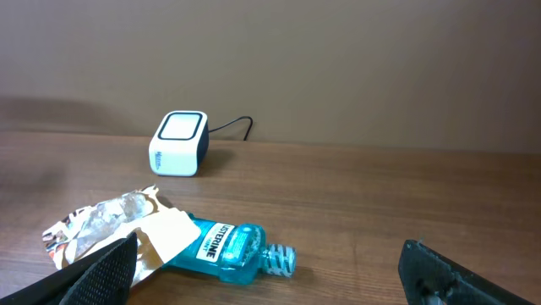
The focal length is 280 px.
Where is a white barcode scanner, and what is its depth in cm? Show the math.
Location: (179, 143)
Edges: (150, 143), (208, 143)
Size in the image = 208 - 150 = 58 px
Real size ~ 10.4 cm
Depth = focal length * real size / size in the image = 280 * 10.4 / 58 = 50.2 cm
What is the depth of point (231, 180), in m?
0.487
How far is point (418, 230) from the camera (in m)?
0.371
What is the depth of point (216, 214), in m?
0.402
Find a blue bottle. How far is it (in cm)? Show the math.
Location: (230, 253)
Edges: (189, 245), (295, 261)
Size in the image = sqrt((295 - 189)**2 + (261 - 245)**2) = 107 px
Real size ~ 11.3 cm
Depth = focal length * real size / size in the image = 280 * 11.3 / 107 = 29.6 cm
